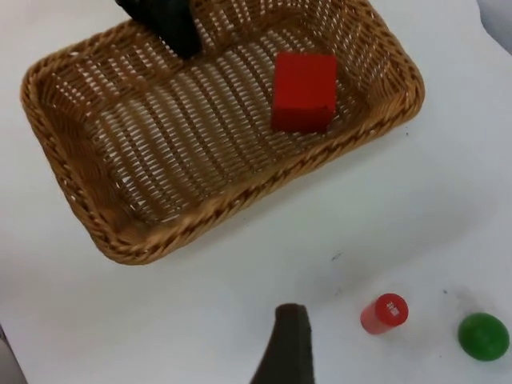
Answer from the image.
Along the camera's viewing axis, the red cylinder located at 386,314 is 17 inches out.
